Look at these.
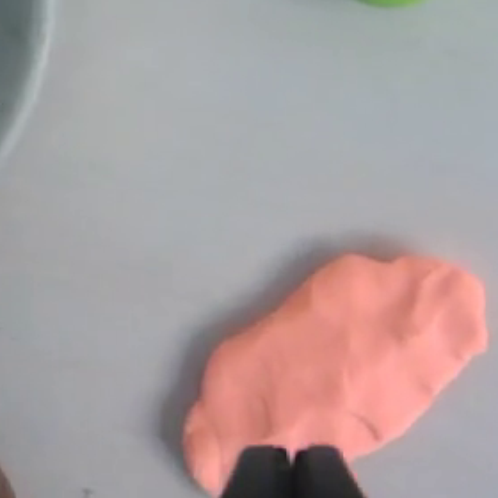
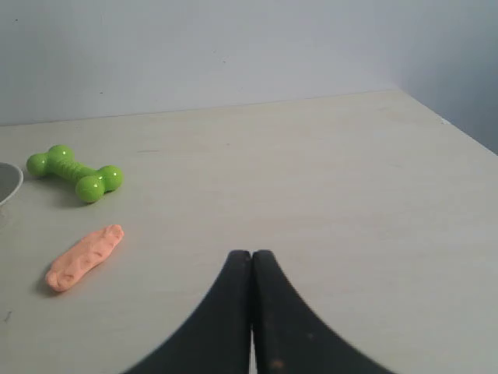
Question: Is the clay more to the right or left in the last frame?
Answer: left

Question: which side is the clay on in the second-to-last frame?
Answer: right

